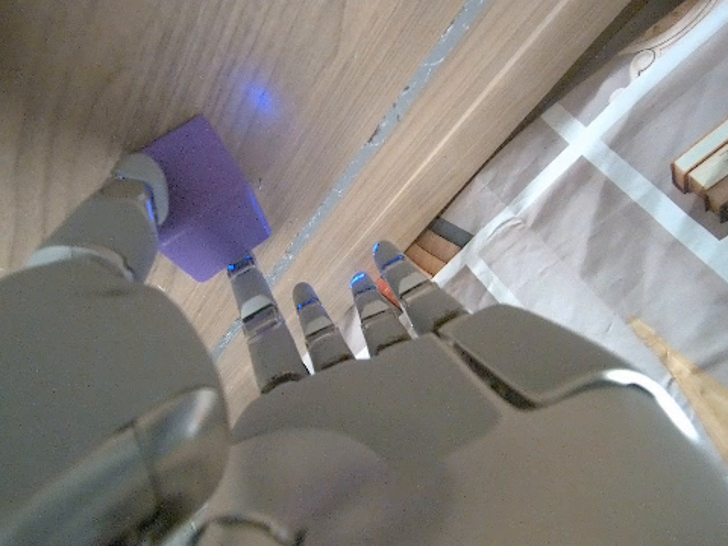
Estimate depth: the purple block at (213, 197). 12.0 centimeters.
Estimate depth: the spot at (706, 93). 32.5 centimeters.
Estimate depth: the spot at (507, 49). 25.8 centimeters.
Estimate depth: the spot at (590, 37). 34.5 centimeters.
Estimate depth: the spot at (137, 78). 10.9 centimeters.
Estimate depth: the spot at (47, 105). 9.7 centimeters.
